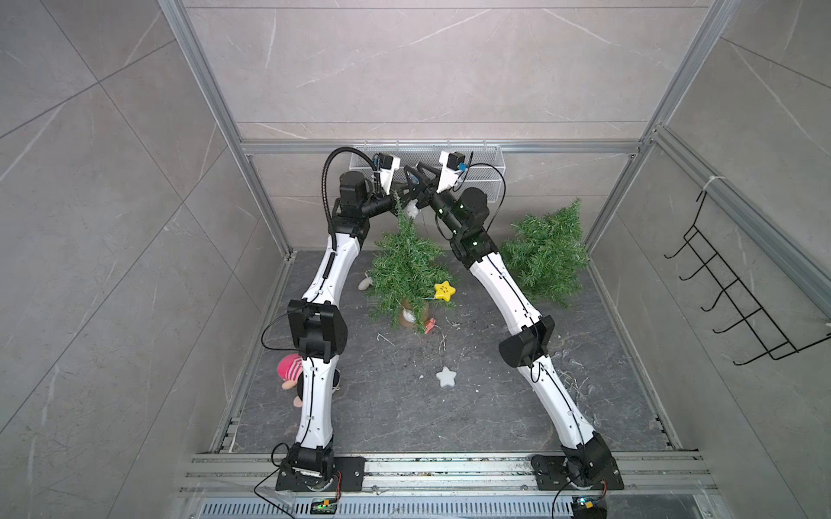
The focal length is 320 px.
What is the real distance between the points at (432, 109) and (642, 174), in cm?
68.6
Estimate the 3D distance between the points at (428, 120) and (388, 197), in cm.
28.6
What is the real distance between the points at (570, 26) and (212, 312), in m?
1.133
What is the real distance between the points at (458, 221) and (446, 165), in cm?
12.4
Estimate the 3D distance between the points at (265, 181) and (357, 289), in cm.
46.9
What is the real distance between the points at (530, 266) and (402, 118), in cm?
54.3
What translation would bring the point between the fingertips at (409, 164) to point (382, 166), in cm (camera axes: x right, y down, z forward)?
-6.3, 1.0, -1.6
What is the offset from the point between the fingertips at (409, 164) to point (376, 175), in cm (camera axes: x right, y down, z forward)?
-7.7, 3.1, -1.4
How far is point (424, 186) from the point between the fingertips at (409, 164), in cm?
9.1
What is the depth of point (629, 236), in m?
1.045
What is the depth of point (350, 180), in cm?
70.7
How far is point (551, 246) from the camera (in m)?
0.833
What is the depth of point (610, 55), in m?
0.778
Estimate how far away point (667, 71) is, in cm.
80.5
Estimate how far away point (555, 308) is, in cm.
105.7
